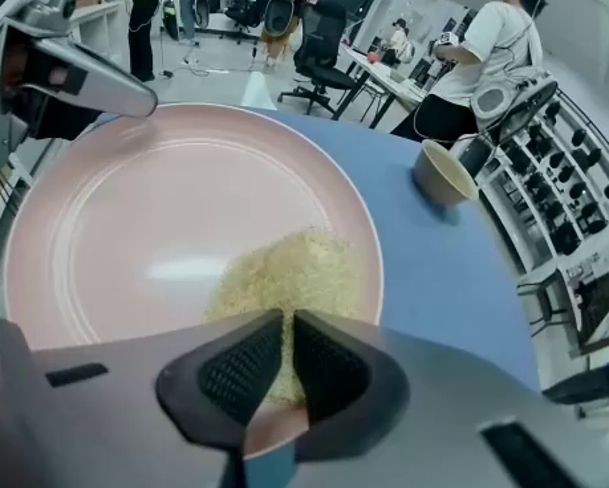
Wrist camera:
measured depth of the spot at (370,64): 917 mm
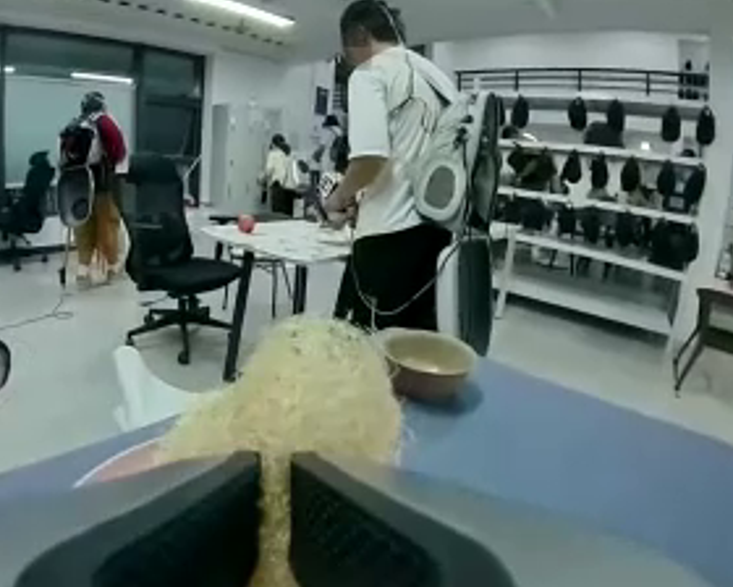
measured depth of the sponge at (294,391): 121 mm
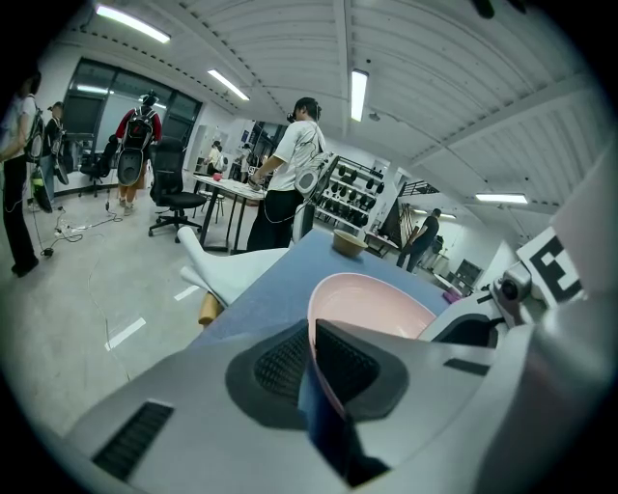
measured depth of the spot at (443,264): 3763 mm
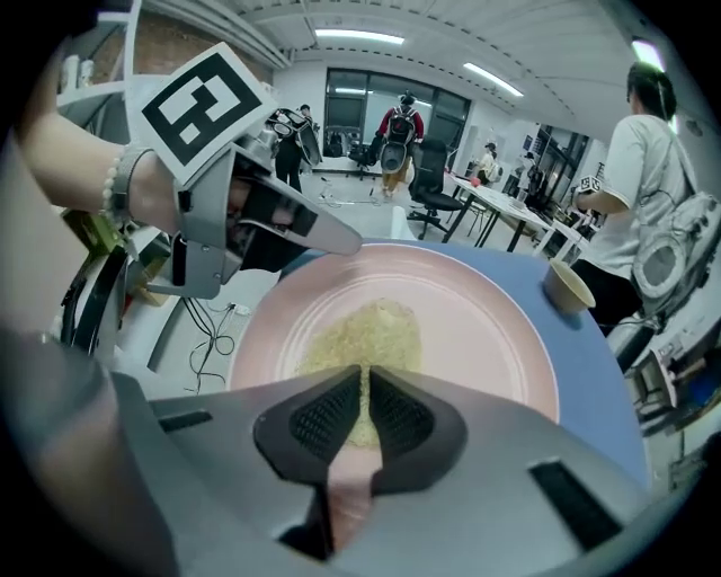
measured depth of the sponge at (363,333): 123 mm
